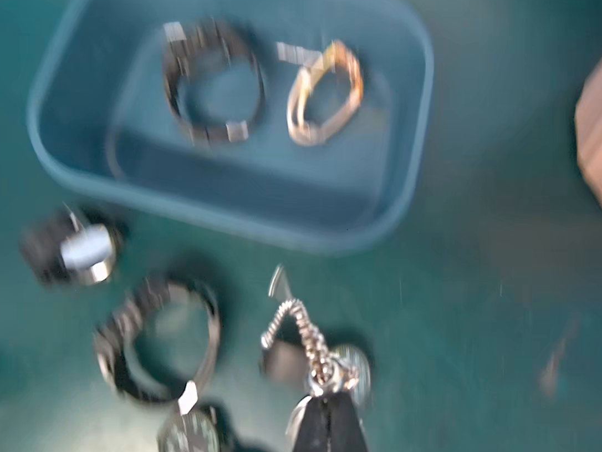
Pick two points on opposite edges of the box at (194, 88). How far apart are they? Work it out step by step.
Actual span ≈ 24.8 cm
Edges: (44, 55), (424, 139)
Span in the image = √((424 − 44)² + (139 − 55)²) = 389 px
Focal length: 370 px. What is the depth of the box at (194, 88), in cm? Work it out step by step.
Distance = focal length × actual span / span in the image = 370 × 24.8 / 389 = 23.6 cm
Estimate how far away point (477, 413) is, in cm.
25.5
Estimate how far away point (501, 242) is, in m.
0.28
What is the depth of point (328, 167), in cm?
29.2
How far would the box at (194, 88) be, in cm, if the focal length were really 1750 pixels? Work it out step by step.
Distance = focal length × actual span / span in the image = 1750 × 24.8 / 389 = 111.6 cm
